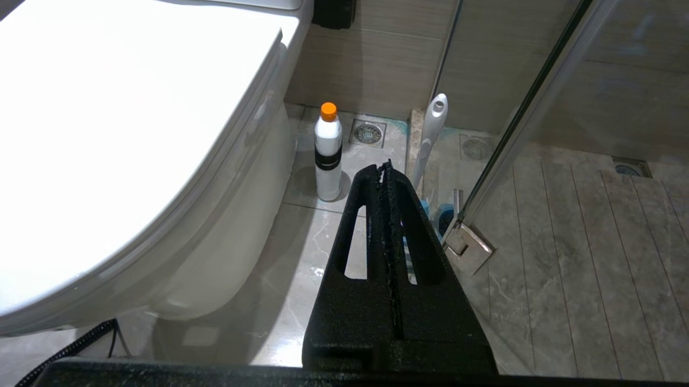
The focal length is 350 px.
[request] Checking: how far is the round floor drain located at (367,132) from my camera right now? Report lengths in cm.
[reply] ~103.4 cm.
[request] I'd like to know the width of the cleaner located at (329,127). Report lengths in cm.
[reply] ~5.7 cm.
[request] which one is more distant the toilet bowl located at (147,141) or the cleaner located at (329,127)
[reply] The cleaner.
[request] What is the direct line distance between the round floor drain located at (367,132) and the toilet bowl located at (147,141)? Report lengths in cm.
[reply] ~71.3 cm.
